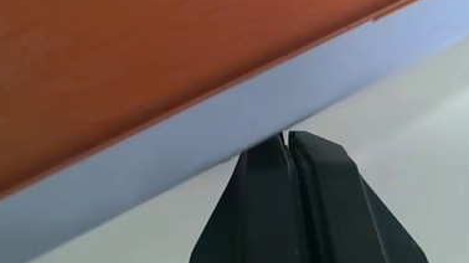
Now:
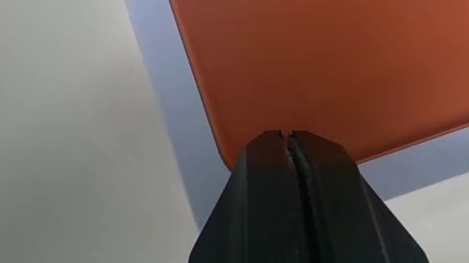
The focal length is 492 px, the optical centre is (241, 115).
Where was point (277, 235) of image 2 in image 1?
on the gripper
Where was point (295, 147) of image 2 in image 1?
on the gripper
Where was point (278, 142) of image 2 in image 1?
on the gripper
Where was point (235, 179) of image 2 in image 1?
on the gripper
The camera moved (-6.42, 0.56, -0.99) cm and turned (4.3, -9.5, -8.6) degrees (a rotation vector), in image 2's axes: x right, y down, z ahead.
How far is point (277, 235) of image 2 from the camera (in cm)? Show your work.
Match in image 1: it moves with the camera, so can't triangulate
Depth ≈ 6.5 cm
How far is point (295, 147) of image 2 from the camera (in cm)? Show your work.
Match in image 1: it moves with the camera, so can't triangulate
Depth ≈ 8.2 cm
